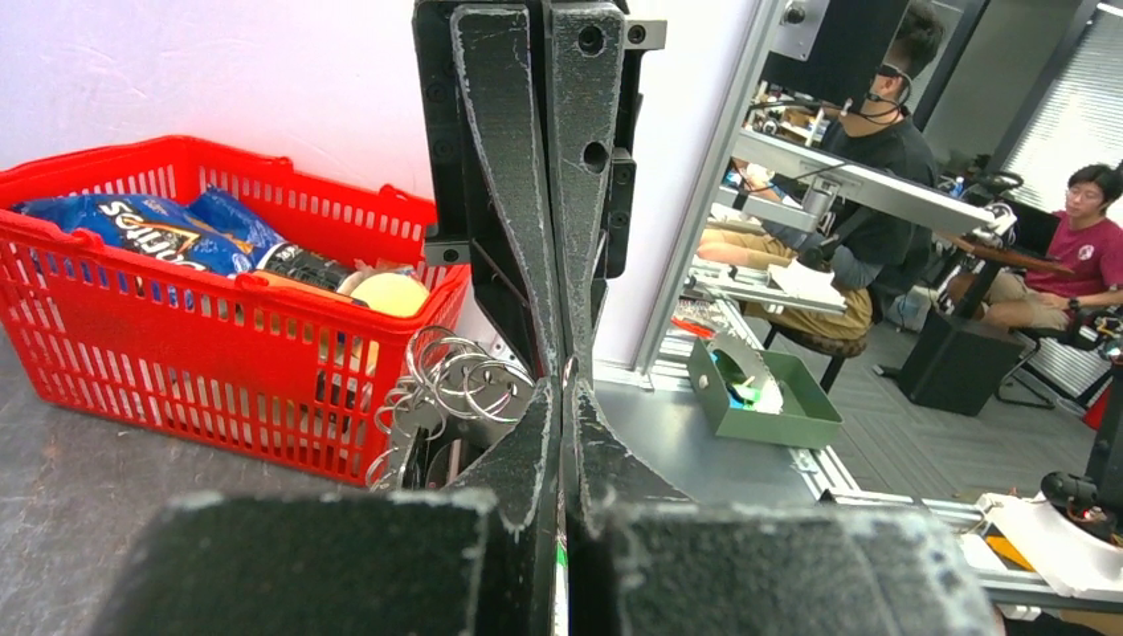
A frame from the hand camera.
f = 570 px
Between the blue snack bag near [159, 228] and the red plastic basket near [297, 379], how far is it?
Around 27.0cm.
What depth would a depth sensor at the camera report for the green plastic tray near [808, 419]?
It's roughly 85.7cm from the lens.
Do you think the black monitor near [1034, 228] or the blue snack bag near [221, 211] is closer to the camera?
The closer one is the blue snack bag.
